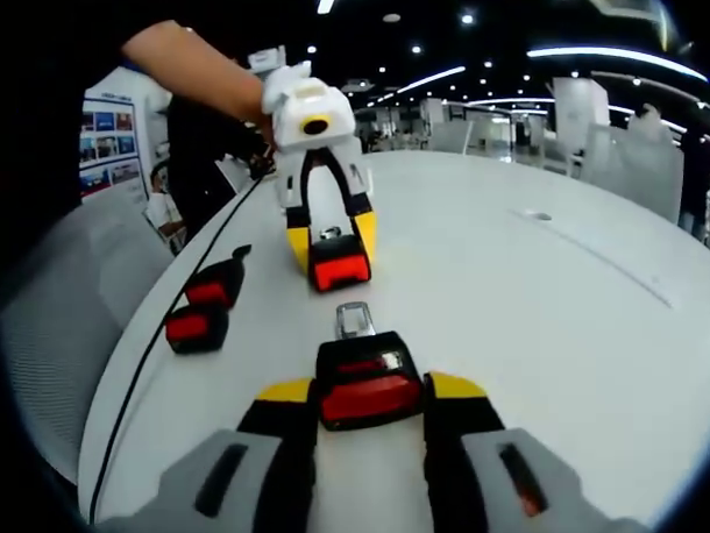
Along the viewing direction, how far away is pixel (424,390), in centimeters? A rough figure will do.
Pixel (424,390) sits about 10 cm away.
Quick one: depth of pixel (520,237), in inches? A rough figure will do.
Looks like 10 in.
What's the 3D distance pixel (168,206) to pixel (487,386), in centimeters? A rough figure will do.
About 172 cm apart.
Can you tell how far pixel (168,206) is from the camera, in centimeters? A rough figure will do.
Approximately 119 cm.
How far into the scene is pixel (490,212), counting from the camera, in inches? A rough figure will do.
It's 13 in away.
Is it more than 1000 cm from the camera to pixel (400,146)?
no
